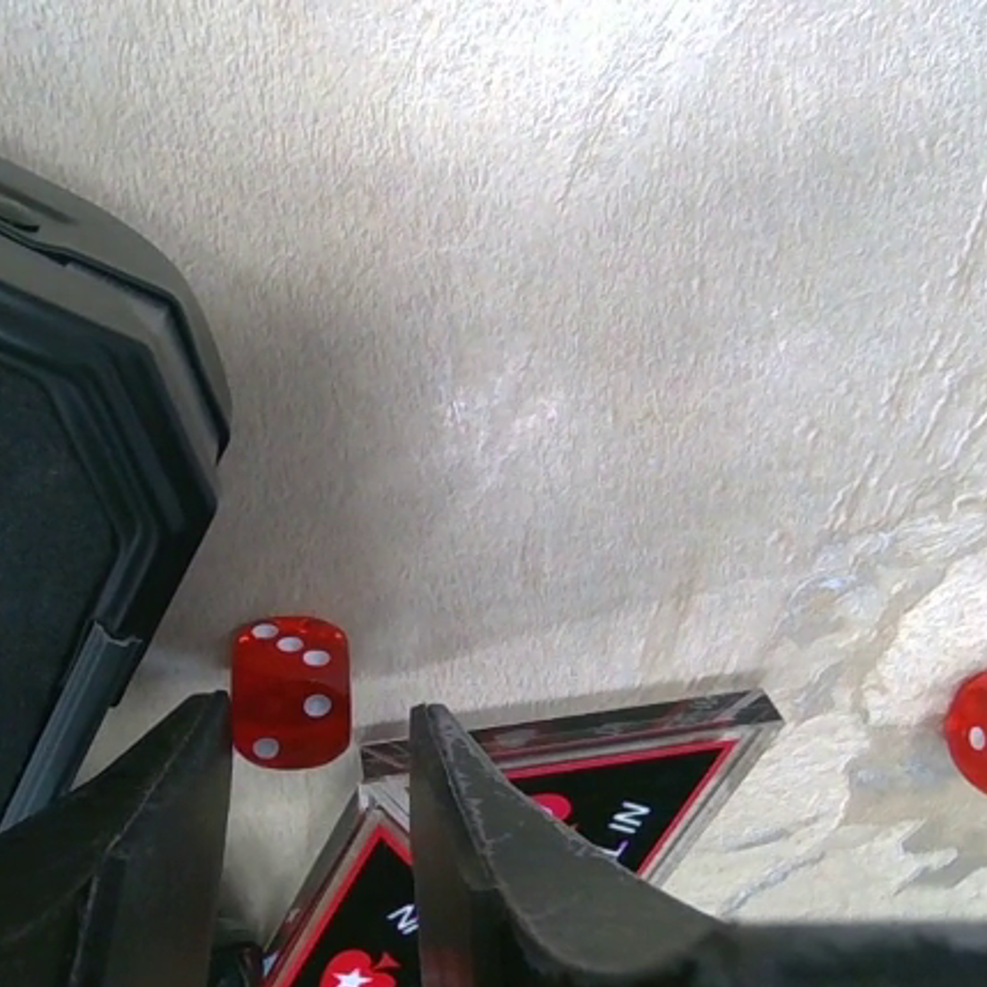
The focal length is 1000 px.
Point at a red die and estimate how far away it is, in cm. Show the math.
Location: (293, 649)
Endpoints: (292, 617), (292, 767)
Size in pixels = 767 - 617 = 150 px
True size ≈ 2.3 cm
Depth = focal length * true size / size in pixels = 1000 * 2.3 / 150 = 15.3 cm
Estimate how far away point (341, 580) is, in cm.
15.5
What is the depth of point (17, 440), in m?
0.09
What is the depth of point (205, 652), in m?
0.16
